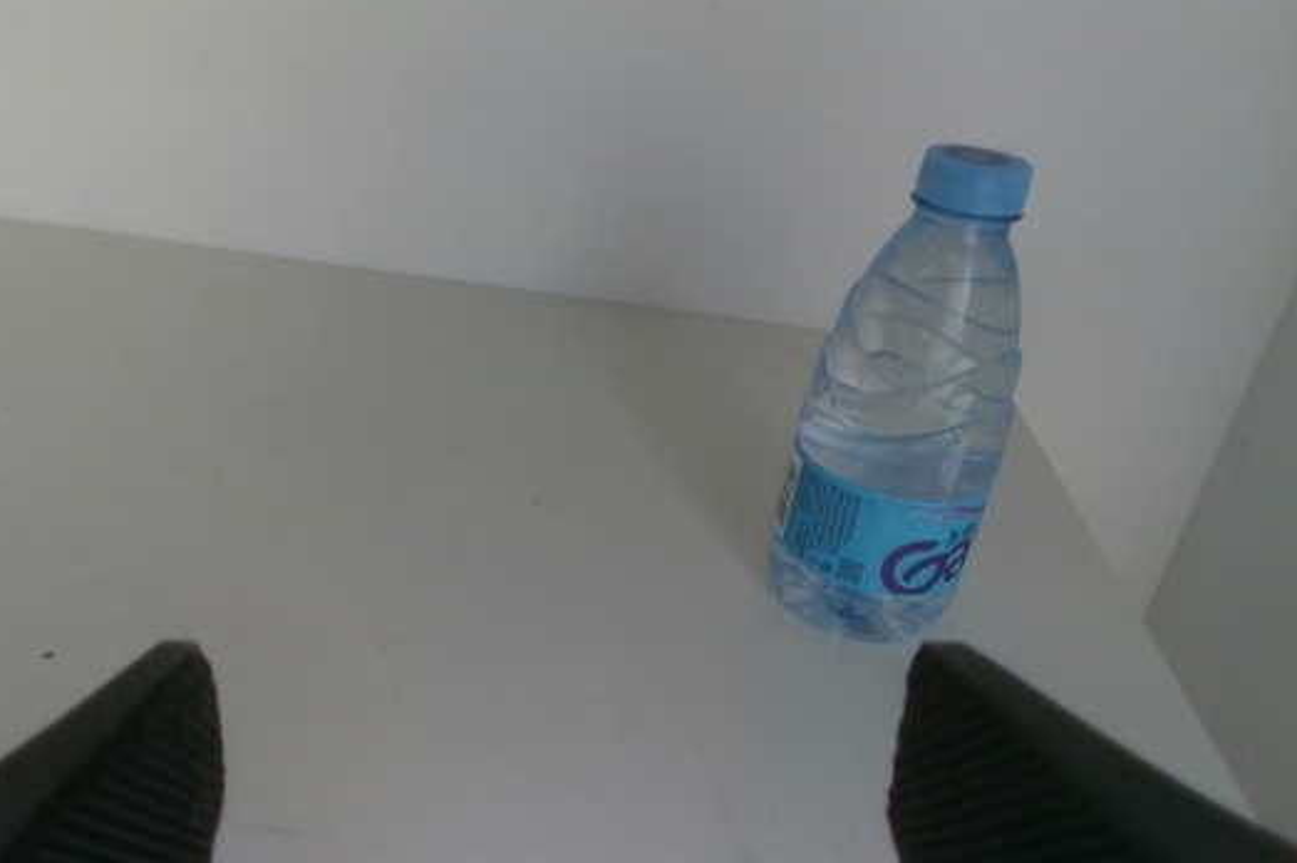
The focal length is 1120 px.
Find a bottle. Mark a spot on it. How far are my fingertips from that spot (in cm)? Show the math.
Where the fingertips would meet: pixel (559, 724), depth ≈ 11.9 cm
Bottle: pixel (906, 420), depth ≈ 34.6 cm
Forward = object depth − fingertip depth = 34.6 − 11.9 = 22.7 cm
Right of the fingertips ≈ 12.1 cm
Down from the fingertips ≈ -3.3 cm
Distance = √(forward² + right² + down²) = √(22.7² + 12.1² + (-3.3)²) = 25.9 cm
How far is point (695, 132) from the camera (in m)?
0.590
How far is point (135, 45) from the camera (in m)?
0.601
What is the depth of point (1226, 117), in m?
0.549
